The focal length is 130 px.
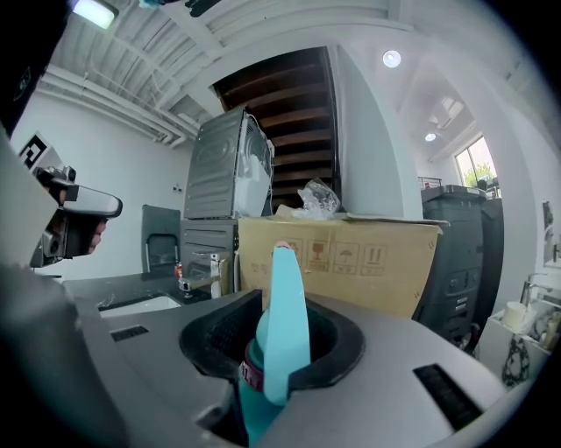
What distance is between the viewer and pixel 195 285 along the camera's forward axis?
26.1 centimetres

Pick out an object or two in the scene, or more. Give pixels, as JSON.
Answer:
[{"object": "spray bottle", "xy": [283, 325]}]

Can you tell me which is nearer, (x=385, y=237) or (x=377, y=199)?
(x=385, y=237)

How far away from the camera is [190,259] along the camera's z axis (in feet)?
2.598

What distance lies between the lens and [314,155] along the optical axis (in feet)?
5.675

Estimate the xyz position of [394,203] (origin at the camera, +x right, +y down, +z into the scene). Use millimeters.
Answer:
(511, -90, 488)

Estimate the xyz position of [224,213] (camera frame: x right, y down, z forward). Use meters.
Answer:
(-0.320, -0.054, 0.724)

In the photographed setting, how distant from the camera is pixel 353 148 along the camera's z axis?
1114mm

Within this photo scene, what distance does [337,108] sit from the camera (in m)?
1.311

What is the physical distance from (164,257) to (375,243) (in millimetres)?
2374

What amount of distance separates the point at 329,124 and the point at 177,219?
8.425 feet

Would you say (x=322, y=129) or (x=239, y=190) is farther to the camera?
(x=322, y=129)

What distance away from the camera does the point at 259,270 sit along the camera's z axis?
0.352 metres

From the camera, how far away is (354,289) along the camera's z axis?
0.848ft

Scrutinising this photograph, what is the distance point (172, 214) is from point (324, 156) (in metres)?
2.427

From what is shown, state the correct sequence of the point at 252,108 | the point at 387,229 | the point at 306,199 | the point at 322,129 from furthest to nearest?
1. the point at 322,129
2. the point at 252,108
3. the point at 306,199
4. the point at 387,229

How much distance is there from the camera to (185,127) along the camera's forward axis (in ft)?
4.684

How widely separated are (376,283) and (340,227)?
15.4 cm
